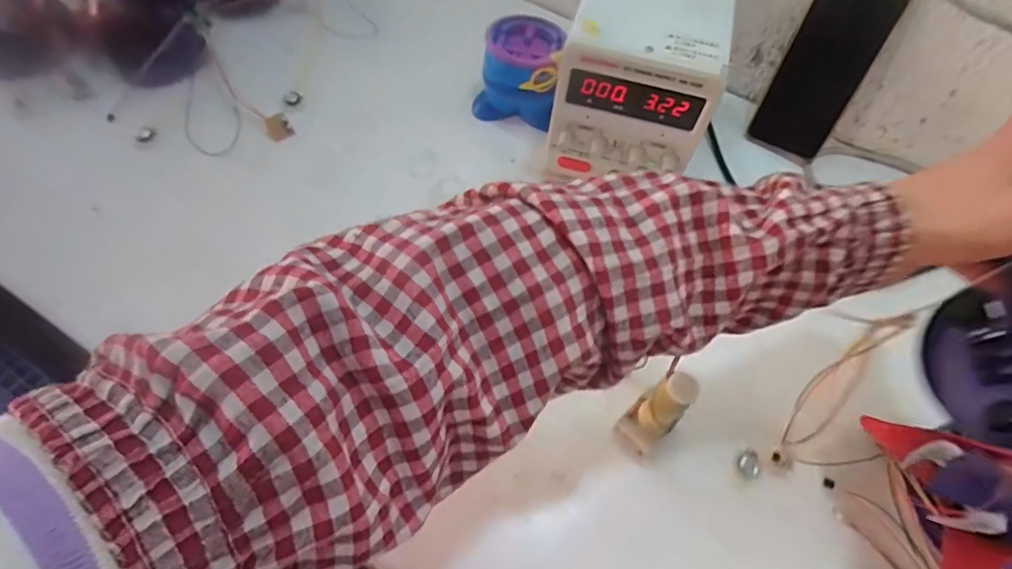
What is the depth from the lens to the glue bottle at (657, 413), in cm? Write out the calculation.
Edges: (695, 377), (630, 445)
True span parallel to the image plane ≈ 6.7 cm
Span in pixels = √((695 − 630)² + (445 − 377)²) = 94 px
Focal length ≈ 540 px
Depth = focal length × true span ÷ span in pixels = 540 × 6.7 ÷ 94 = 38.5 cm
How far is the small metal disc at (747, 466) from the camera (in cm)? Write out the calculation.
Edges: (749, 448), (749, 480)
True span parallel to the image plane ≈ 2.5 cm
Span in pixels = 480 − 448 = 32 px
Depth = focal length × true span ÷ span in pixels = 540 × 2.5 ÷ 32 = 42.2 cm
